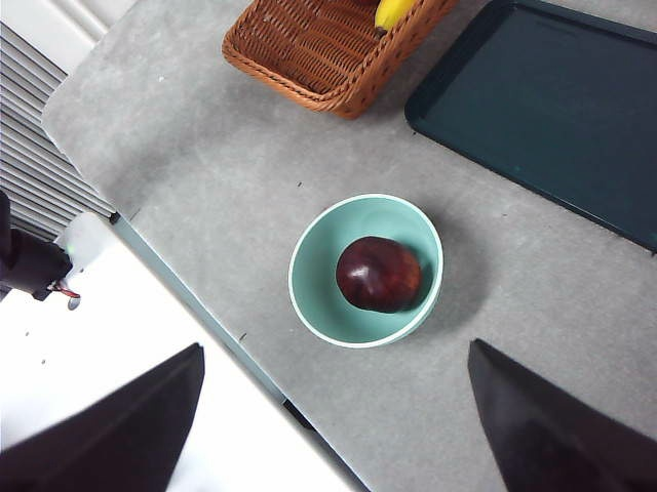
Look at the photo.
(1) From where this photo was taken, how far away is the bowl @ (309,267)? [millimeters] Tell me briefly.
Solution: Depth: 368 millimeters.
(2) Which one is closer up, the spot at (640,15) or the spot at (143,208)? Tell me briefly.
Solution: the spot at (640,15)
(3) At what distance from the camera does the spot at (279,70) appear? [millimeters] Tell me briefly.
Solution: About 525 millimeters.
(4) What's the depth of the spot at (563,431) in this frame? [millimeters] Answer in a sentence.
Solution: It's 79 millimeters away.
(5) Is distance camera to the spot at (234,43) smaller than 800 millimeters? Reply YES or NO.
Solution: YES
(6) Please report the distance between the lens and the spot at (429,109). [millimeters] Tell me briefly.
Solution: 438 millimeters.
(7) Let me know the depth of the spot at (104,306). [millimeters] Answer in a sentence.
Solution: The depth is 502 millimeters.
